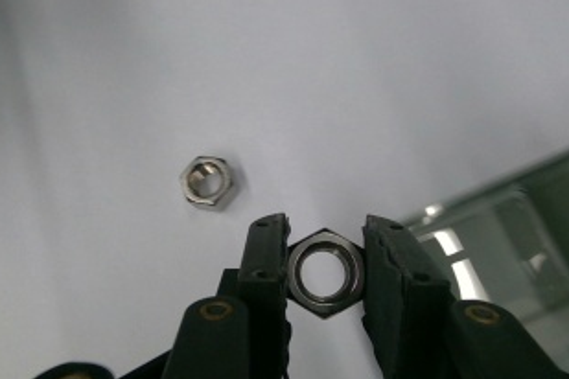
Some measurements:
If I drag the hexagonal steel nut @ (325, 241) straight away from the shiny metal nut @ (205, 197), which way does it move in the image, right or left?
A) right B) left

A

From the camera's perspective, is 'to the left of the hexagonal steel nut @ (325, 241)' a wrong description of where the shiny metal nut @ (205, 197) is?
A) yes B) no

B

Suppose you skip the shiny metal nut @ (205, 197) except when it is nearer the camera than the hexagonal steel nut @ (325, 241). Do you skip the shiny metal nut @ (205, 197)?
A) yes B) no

A

